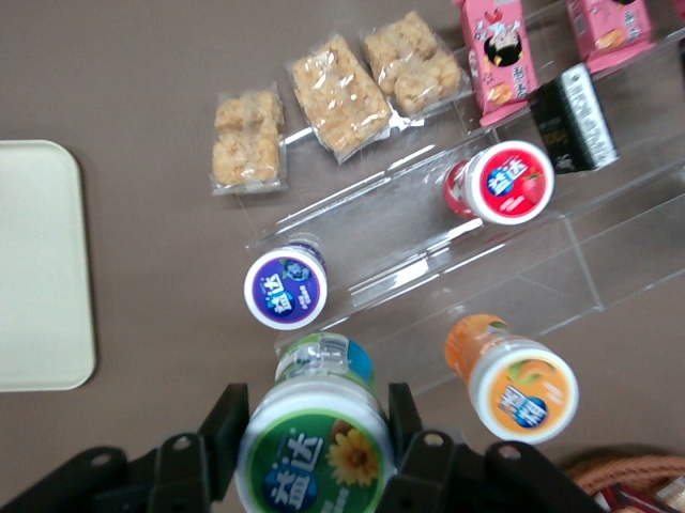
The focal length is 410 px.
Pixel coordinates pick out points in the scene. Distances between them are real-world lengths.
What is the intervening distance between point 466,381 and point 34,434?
48.8 centimetres

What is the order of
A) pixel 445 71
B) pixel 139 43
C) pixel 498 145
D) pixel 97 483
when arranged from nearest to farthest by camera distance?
pixel 97 483 → pixel 498 145 → pixel 445 71 → pixel 139 43

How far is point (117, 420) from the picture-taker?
1.500 feet

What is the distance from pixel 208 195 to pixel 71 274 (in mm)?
171

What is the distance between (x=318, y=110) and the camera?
1.305ft

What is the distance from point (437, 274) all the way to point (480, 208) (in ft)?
0.58

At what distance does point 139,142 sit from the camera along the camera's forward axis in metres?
0.43

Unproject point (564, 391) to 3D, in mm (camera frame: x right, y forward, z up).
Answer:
(117, 220, -73)

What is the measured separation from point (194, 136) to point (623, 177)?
45.6cm

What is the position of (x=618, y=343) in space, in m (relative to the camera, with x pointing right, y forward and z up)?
(0.301, 0.454, -0.096)

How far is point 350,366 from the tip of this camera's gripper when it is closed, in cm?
3.2

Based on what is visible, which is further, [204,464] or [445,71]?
[445,71]

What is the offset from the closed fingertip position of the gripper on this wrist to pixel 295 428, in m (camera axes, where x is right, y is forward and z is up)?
(-0.007, -0.017, -0.004)

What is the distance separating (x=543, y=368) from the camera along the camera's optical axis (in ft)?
0.72

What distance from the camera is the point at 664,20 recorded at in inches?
16.40

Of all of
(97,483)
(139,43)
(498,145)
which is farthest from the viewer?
(139,43)

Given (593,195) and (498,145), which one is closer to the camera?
(498,145)

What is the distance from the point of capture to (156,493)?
0.263 ft

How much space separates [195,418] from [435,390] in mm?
269

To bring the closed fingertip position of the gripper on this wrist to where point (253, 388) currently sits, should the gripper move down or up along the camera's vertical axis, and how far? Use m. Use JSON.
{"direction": "down", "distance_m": 0.092}

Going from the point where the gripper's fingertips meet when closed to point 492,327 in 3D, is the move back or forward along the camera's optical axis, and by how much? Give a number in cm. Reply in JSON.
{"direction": "forward", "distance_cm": 11.8}

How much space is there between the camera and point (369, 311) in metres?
0.44

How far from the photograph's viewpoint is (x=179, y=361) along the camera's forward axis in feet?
1.48

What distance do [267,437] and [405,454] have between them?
55 millimetres

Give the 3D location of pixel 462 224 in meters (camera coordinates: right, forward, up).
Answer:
(0.123, 0.438, 0.034)

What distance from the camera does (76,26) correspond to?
0.42 metres

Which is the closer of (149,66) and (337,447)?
(337,447)
